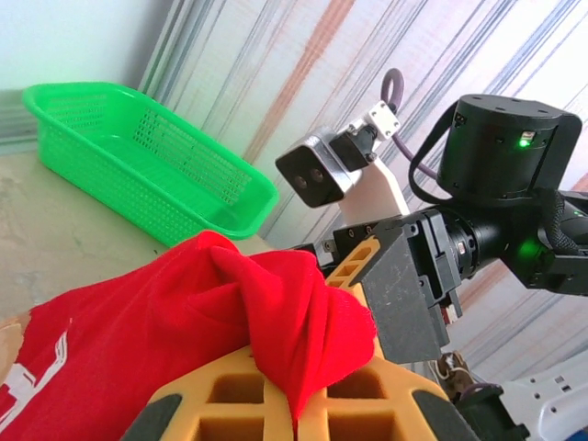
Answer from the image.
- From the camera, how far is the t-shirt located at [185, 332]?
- The z-distance from the camera to the t-shirt located at [185, 332] is 3.3 inches.
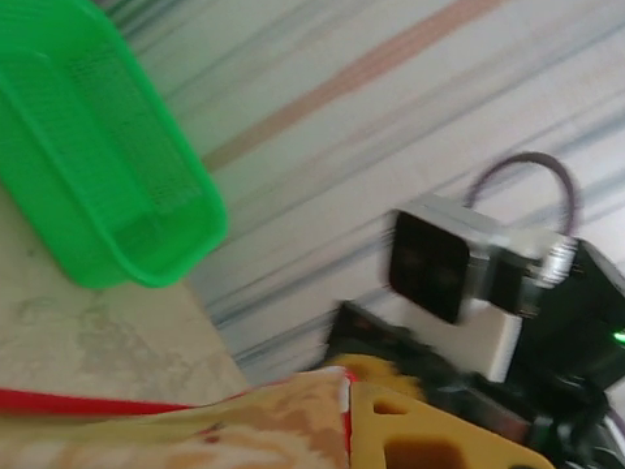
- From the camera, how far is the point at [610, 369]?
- The z-distance from the camera to the point at [610, 369] is 10.2 inches.
